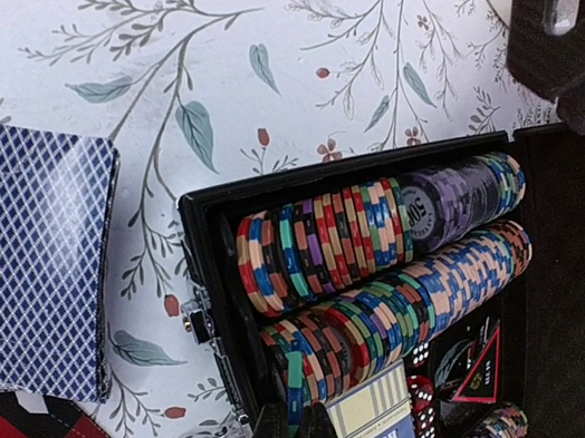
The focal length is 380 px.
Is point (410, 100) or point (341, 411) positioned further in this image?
point (410, 100)

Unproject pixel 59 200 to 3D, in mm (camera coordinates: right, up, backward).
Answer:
(-69, 6, -98)

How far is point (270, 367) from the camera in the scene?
0.129 meters

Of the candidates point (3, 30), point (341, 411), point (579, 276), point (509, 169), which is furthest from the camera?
point (579, 276)

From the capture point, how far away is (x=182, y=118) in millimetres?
149

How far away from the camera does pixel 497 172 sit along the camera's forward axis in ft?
0.626

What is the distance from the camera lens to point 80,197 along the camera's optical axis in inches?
3.99

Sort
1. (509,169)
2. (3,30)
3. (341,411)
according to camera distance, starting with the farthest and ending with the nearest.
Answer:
(509,169) > (341,411) > (3,30)

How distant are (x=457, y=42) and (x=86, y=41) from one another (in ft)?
0.797

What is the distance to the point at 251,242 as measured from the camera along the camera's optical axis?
13.4 centimetres

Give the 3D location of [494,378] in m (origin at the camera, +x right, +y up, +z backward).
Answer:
(0.143, -0.113, -0.228)

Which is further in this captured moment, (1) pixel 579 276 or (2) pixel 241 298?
(1) pixel 579 276

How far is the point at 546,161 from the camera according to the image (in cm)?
21.6

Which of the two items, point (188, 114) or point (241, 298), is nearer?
point (241, 298)

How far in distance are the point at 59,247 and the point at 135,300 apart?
0.049m

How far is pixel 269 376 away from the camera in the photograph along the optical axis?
128 mm

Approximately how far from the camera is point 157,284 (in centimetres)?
14.5

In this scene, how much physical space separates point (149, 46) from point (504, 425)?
321mm

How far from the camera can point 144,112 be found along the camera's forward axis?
0.142m

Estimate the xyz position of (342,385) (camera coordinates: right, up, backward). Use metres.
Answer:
(0.019, -0.064, -0.137)

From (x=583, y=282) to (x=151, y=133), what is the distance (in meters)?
0.293

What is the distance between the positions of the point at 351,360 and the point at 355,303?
0.025 metres

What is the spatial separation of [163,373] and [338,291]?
3.28 inches
